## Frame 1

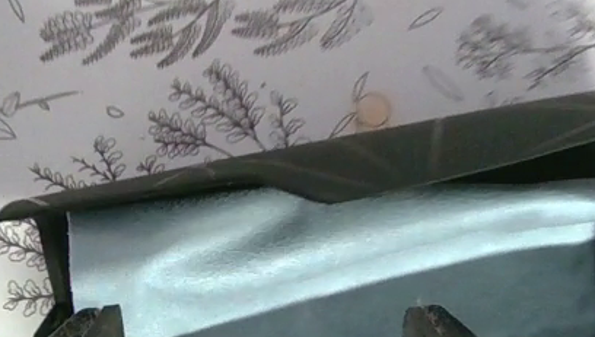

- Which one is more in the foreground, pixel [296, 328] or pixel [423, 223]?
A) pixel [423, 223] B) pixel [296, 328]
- A) pixel [423, 223]
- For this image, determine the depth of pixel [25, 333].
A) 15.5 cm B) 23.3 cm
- A) 15.5 cm
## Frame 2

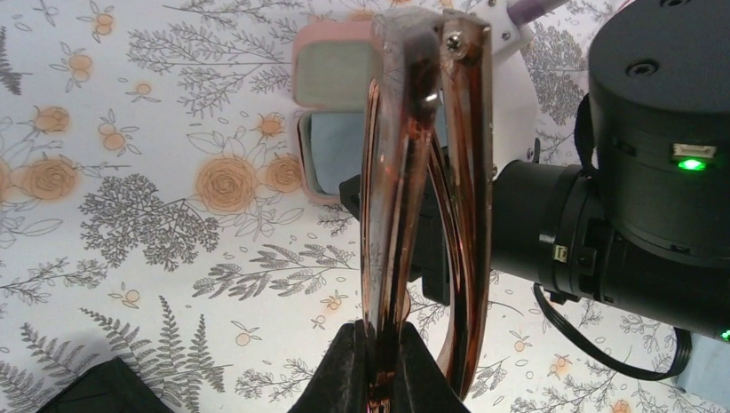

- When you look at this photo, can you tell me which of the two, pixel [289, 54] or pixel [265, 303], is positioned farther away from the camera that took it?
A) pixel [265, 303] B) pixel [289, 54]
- B) pixel [289, 54]
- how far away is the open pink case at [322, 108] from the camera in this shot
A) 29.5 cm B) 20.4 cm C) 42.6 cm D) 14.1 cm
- A) 29.5 cm
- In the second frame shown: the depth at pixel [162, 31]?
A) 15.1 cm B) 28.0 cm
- B) 28.0 cm
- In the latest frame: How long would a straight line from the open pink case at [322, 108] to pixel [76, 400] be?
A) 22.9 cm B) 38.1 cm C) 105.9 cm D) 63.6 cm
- A) 22.9 cm
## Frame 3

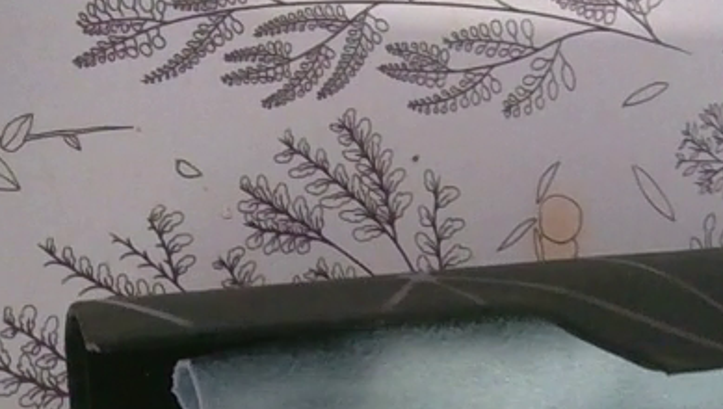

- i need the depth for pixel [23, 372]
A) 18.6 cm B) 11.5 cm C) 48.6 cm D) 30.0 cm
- B) 11.5 cm
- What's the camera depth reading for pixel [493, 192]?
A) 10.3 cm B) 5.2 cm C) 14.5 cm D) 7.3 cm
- C) 14.5 cm
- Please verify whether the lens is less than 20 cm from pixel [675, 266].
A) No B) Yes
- B) Yes
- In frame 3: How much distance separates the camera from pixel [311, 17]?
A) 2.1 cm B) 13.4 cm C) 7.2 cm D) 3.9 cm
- B) 13.4 cm
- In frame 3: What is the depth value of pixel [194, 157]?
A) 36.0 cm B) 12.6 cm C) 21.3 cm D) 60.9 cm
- B) 12.6 cm
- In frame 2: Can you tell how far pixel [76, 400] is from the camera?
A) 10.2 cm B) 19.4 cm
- B) 19.4 cm
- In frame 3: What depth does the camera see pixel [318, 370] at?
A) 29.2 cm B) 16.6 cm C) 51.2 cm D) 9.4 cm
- D) 9.4 cm
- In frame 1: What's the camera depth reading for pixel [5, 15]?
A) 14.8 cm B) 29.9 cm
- A) 14.8 cm
